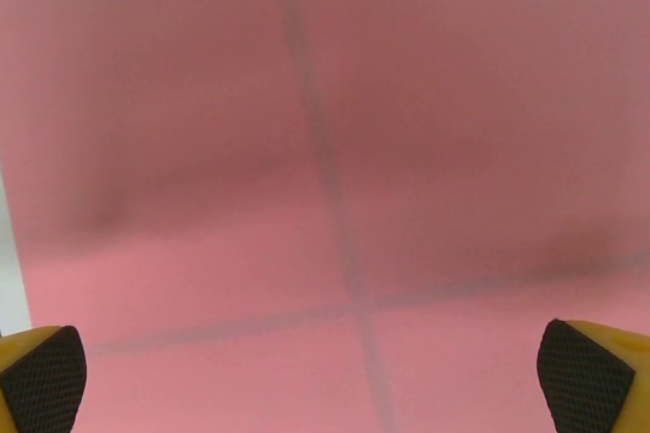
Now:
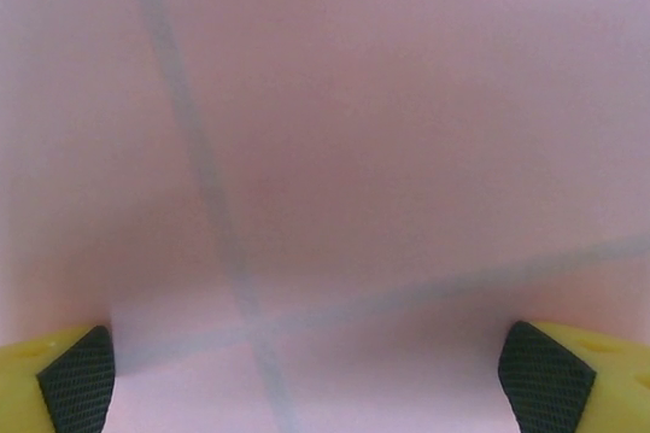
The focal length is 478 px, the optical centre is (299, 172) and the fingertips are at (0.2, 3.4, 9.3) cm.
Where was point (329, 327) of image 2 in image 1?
[421, 308]
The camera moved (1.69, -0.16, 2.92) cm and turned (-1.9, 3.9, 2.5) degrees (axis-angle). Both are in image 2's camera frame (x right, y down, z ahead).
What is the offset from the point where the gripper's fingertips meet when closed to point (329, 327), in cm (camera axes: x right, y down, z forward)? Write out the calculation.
In image 1: (421, 308)
Lens distortion: small
Without the rotation = (421, 308) rotated by (1.9, -3.9, -2.5) degrees = (391, 285)
Disparity in x = 391 − 329 = 62 px
Pixels from centre = 391 − 299 = 92 px
Depth = (focal length × move right − pixels from centre × move ahead) / disparity = (478 × 1.69 − 92 × 2.92) / 62 = (807.82 − 268.64) / 62 = 539.18 / 62 = 8.7 cm
Right of the camera = (x − centre x) × depth / focal length = (329 − 299) × 8.7 / 478 = 0.5 cm
Down from the camera = (y − centre y) × depth / focal length = (327 − 172) × 8.7 / 478 = 2.8 cm
Offset = (right, down, depth) − fingertips = (0.5, 2.8, 8.7) − (0.2, 3.4, 9.3) = (0.3, -0.6, -0.6) cm
Between the fingers? yes
